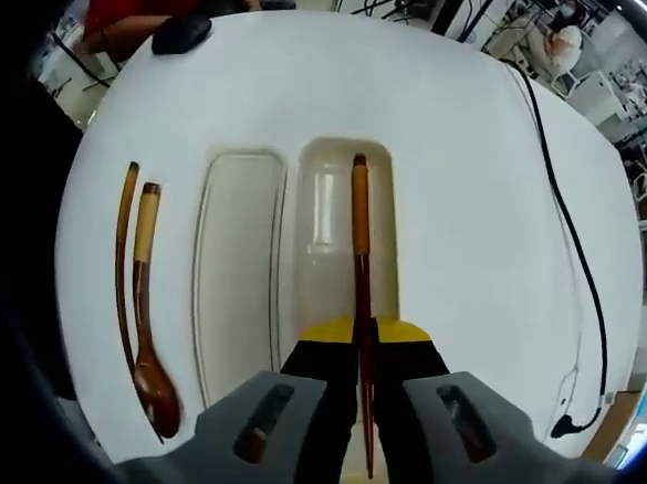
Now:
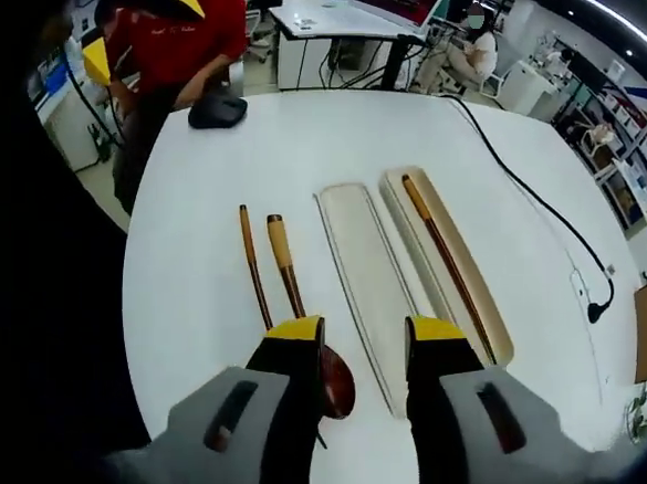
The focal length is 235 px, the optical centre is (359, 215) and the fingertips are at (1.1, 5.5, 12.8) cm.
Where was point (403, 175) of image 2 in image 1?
[356, 154]
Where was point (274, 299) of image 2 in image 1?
[128, 300]
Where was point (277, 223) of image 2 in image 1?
[151, 197]
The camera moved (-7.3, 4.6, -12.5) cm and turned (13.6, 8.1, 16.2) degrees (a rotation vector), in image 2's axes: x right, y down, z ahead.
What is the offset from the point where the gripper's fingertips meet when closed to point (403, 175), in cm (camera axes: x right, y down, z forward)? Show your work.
Match in image 1: (356, 154)
Lens distortion: small
Corrected for the turn = (356, 154) rotated by (-13.6, -8.1, -16.2) degrees = (314, 218)
Parallax in x = 314 − 403 = -89 px
Pixels from centre = 314 − 359 = -45 px
Depth = (focal length × move right − pixels from centre × move ahead) ÷ parallax = (235 × (-7.3) − (-45) × (-12.5)) ÷ (-89) = (-1715.5 − 562.5) ÷ (-89) = -2278 ÷ (-89) = 25.6 cm
Right of the camera ≈ 4.9 cm
Down from the camera ≈ -4.5 cm
From the fingertips = (right, down, depth) − fingertips = (4.9, -4.5, 25.6) − (1.1, 5.5, 12.8) = (3.8, -10.0, 12.8) cm
Would closing now pinch that exact spot? no
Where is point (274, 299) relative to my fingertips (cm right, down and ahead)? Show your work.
Match in image 1: (128, 300)
Lens distortion: too large to triangulate
Depth ≈ 17.7 cm
Right of the camera ≈ -7.0 cm
Down from the camera ≈ 7.0 cm
From the fingertips = (right, down, depth) − fingertips = (-7.0, 7.0, 17.7) − (1.1, 5.5, 12.8) = (-8.1, 1.5, 4.9) cm
Would closing now pinch that exact spot? no
